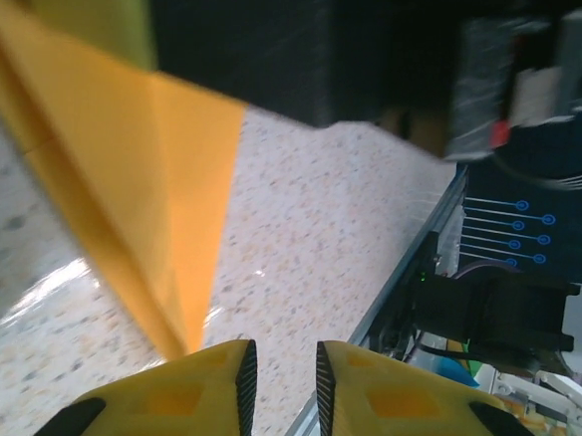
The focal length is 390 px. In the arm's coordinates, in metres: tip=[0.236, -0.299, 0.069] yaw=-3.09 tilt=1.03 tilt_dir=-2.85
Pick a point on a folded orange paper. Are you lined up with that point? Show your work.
Folded orange paper: pixel (151, 177)
Where the gripper would land if lowered vertically: (132, 297)
Gap right in the image ≈ 0.010 m
Gap up in the image ≈ 0.038 m
Image right, in the arm's axes = (cos(yaw), sin(yaw)) = (cos(-3.09), sin(-3.09)) = (-0.999, -0.052)
Image up, in the arm's axes = (-sin(yaw), cos(yaw)) = (0.052, -0.999)
Move = gap right · image right + gap up · image up = 0.010 · (-0.999, -0.052) + 0.038 · (0.052, -0.999) = (-0.008, -0.038) m
Target = tip + move = (0.236, -0.299) + (-0.008, -0.038) = (0.228, -0.337) m
Distance to move = √((-0.008)² + (-0.038)²) = 0.039 m
Lined up (within 0.02 m)? 0.039 ≥ 0.02, so no
